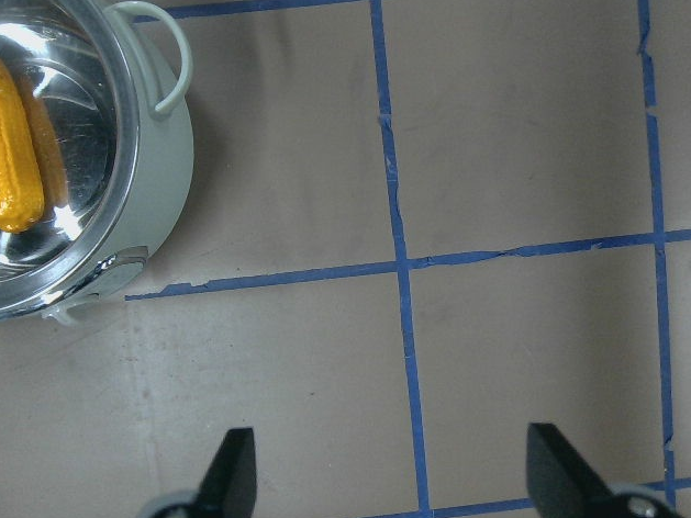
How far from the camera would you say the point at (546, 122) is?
About 44.9 cm.
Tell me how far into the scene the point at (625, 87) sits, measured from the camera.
Roughly 44.7 cm.
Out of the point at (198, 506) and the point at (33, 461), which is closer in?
The point at (198, 506), it seems.
